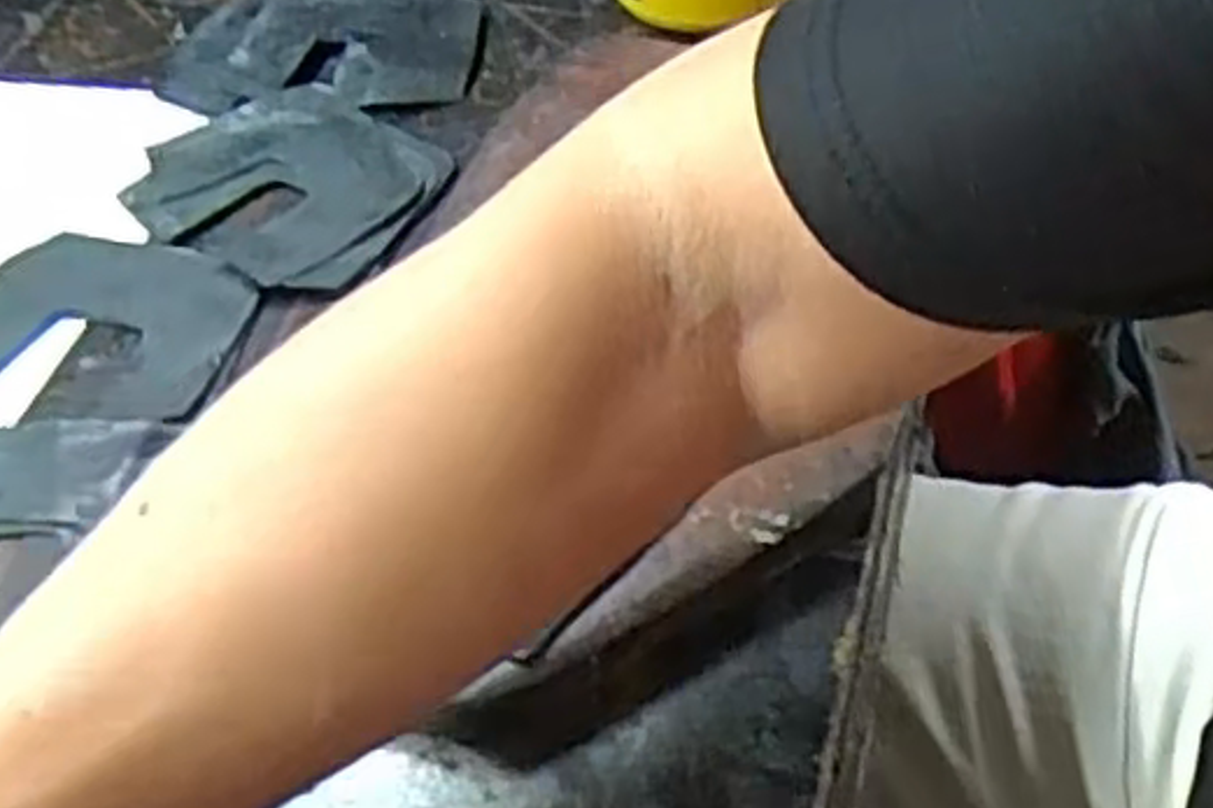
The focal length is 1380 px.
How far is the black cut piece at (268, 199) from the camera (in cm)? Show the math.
Edges: (122, 193), (442, 193)
Real size ≈ 11.9 cm
Size in pixels = 442 - 122 = 320 px
Depth = focal length * real size / size in pixels = 1380 * 11.9 / 320 = 51.3 cm
